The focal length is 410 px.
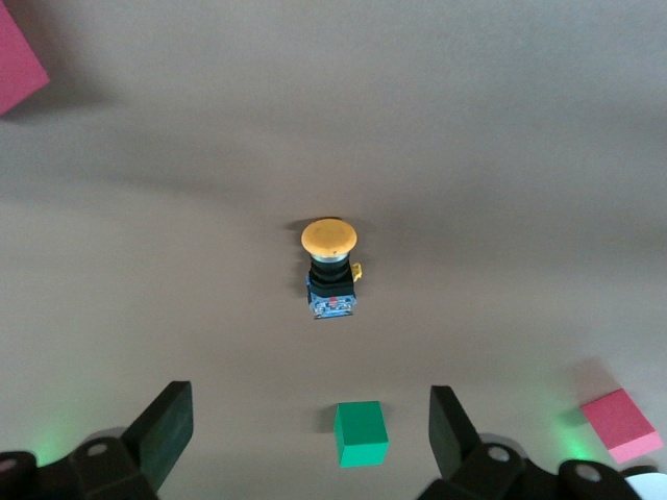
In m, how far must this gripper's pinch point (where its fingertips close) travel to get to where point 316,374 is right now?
0.257

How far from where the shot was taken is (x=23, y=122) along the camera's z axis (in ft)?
0.748

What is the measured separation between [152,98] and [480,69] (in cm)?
19.5

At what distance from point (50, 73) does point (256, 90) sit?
0.357ft

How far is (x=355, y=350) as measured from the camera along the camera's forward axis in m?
0.398

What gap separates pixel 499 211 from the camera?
31.4cm

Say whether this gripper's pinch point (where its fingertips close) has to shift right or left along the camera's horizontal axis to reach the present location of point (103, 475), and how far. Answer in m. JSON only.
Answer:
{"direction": "left", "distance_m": 0.043}

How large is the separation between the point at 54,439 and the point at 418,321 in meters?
0.399

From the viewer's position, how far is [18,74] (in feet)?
0.632

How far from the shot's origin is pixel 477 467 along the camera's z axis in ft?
0.324

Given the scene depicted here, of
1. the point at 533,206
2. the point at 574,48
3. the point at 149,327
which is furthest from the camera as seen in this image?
the point at 149,327

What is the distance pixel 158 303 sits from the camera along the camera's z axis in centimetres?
32.6

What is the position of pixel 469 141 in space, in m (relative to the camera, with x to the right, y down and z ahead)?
(0.090, -0.077, 0.274)

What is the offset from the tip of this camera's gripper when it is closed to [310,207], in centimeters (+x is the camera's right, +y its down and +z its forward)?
(-0.9, -9.6, 12.6)

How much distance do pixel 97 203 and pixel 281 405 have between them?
0.928 feet

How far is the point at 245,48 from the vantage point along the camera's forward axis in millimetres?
221

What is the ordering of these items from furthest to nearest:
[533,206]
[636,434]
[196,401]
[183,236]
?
[636,434]
[196,401]
[533,206]
[183,236]

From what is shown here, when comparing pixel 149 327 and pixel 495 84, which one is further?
pixel 149 327

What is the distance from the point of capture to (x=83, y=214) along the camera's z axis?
26.9 centimetres

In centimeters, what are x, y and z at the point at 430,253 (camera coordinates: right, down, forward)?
(7.7, -0.1, 33.3)

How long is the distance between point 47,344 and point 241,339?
0.525 feet

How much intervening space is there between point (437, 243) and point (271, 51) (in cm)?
18.7

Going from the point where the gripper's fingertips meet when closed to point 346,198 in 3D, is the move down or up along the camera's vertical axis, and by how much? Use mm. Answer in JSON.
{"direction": "up", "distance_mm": 102}

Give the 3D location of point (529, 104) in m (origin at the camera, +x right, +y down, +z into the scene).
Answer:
(0.127, -0.098, 0.263)

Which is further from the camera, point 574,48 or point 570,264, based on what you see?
point 570,264

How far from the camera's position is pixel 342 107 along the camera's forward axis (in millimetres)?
248
